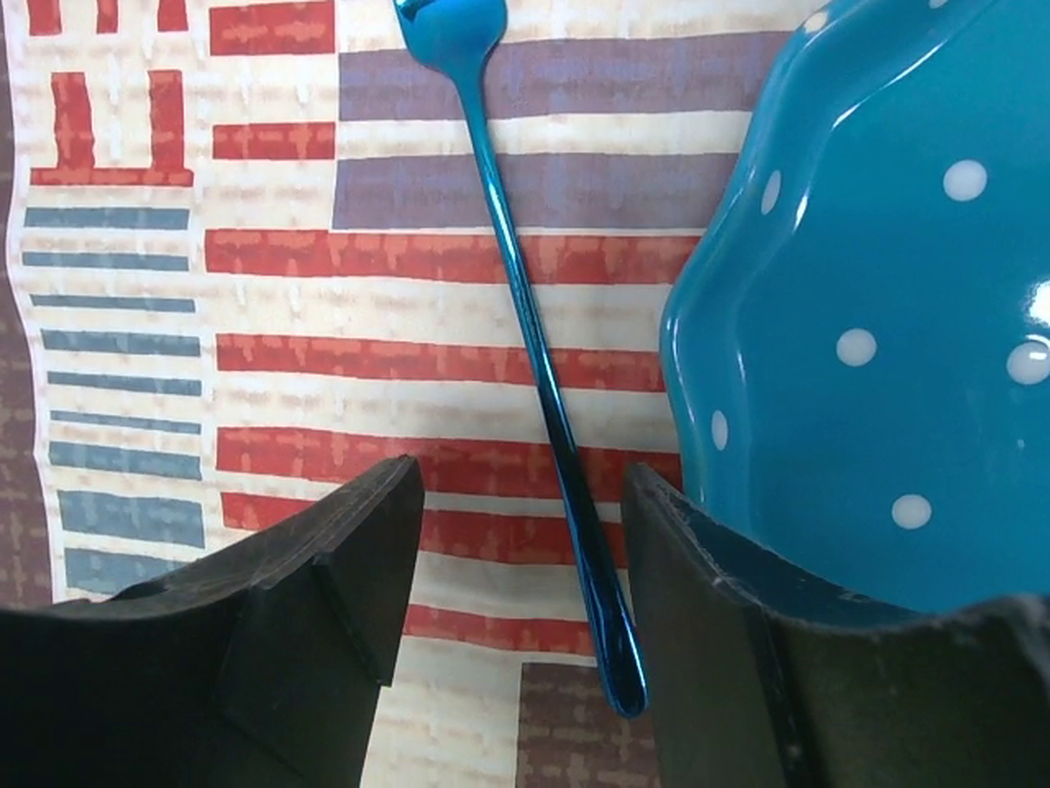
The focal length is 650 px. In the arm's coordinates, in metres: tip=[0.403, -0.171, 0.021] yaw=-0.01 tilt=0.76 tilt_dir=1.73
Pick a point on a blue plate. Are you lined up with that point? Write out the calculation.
Blue plate: at (855, 340)
Spot straight below the gripper: (517, 464)
Gap right in the image ≈ 0.073 m
Gap up in the image ≈ 0.031 m
Image right, in the arm's axes = (cos(yaw), sin(yaw)) = (cos(-0.01), sin(-0.01)) = (1.000, -0.010)
Image up, in the arm's axes = (-sin(yaw), cos(yaw)) = (0.010, 1.000)
Move = gap right × image right + gap up × image up = 0.073 × (1.000, -0.010) + 0.031 × (0.010, 1.000) = (0.073, 0.030) m
Goal = tip + move = (0.403, -0.171) + (0.073, 0.030) = (0.476, -0.141) m
Distance to move = √(0.073² + 0.030²) = 0.079 m
Lined up (within 0.02 m)? 0.079 ≥ 0.02, so no
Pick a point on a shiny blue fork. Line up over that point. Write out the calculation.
Shiny blue fork: at (453, 36)
Spot straight below the gripper: (517, 464)
Gap right in the image ≈ -0.013 m
Gap up in the image ≈ 0.095 m
Image right, in the arm's axes = (cos(yaw), sin(yaw)) = (cos(-0.01), sin(-0.01)) = (1.000, -0.010)
Image up, in the arm's axes = (-sin(yaw), cos(yaw)) = (0.010, 1.000)
Move = gap right × image right + gap up × image up = -0.013 × (1.000, -0.010) + 0.095 × (0.010, 1.000) = (-0.012, 0.095) m
Goal = tip + move = (0.403, -0.171) + (-0.012, 0.095) = (0.391, -0.076) m
Distance to move = √((-0.012)² + 0.095²) = 0.096 m
Lined up to begin with (within 0.02 m)? 0.096 ≥ 0.02, so no
